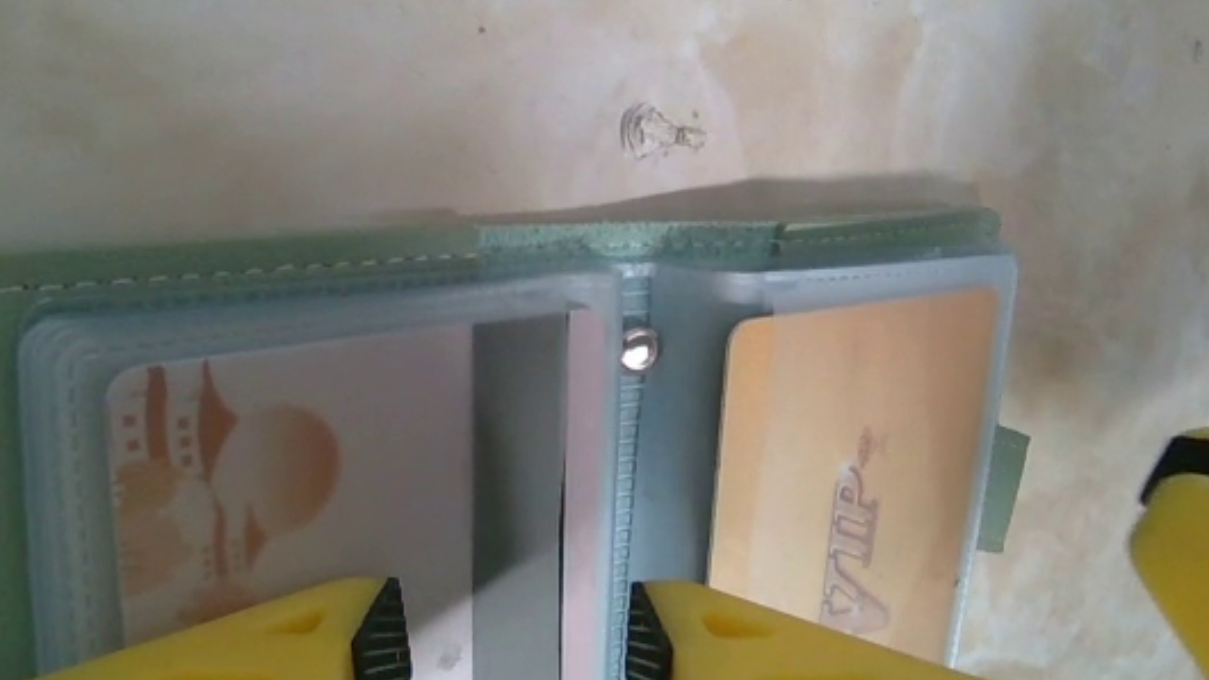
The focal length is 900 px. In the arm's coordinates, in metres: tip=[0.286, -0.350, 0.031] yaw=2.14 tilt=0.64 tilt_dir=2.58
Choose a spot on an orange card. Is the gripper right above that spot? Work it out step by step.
Orange card: at (852, 405)
Spot straight below the gripper: (464, 581)
Error right in the picture ≈ 0.053 m
Error up in the picture ≈ 0.015 m
Picture right, in the arm's axes = (cos(yaw), sin(yaw)) = (cos(2.14), sin(2.14)) = (-0.539, 0.842)
Picture up, in the arm's axes = (-sin(yaw), cos(yaw)) = (-0.842, -0.539)
Move = error right · picture right + error up · picture up = 0.053 · (-0.539, 0.842) + 0.015 · (-0.842, -0.539) = (-0.041, 0.037) m
Goal = tip + move = (0.286, -0.350) + (-0.041, 0.037) = (0.245, -0.313) m
Length of the move = √((-0.041)² + 0.037²) = 0.055 m
Lined up (within 0.02 m)? 0.055 ≥ 0.02, so no
